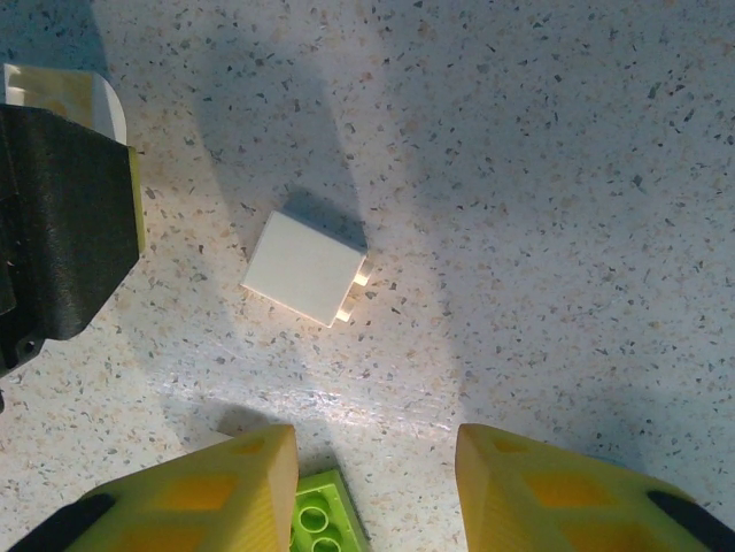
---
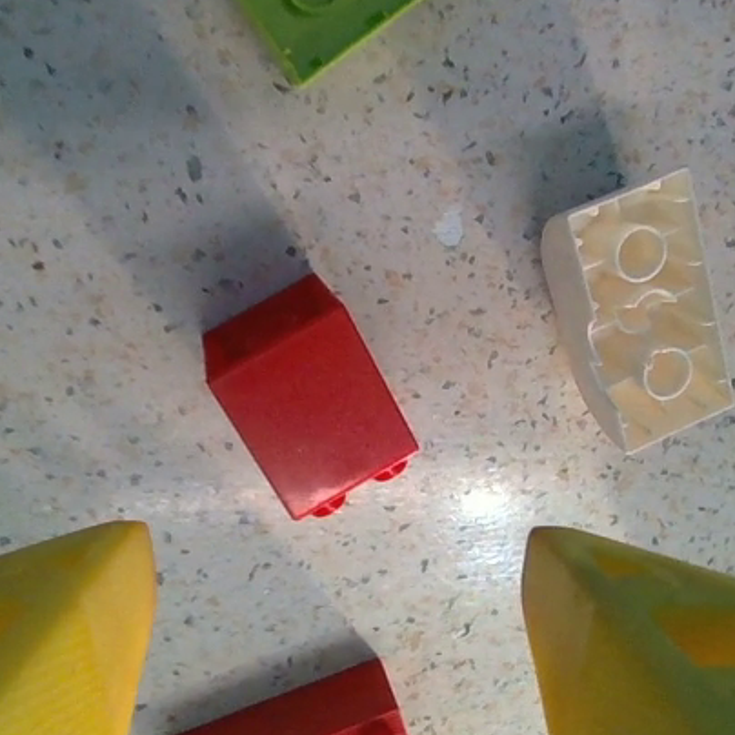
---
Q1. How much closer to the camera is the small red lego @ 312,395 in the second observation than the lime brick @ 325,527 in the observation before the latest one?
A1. 4.7 cm

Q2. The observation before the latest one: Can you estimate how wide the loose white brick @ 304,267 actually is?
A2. 3.7 cm

